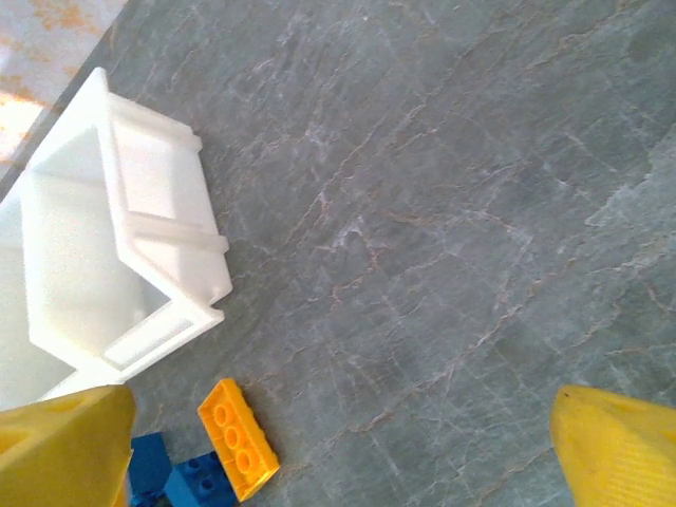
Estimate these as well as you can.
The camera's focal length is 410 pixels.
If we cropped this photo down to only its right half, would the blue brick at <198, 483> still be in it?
No

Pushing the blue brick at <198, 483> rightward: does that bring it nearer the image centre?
Yes

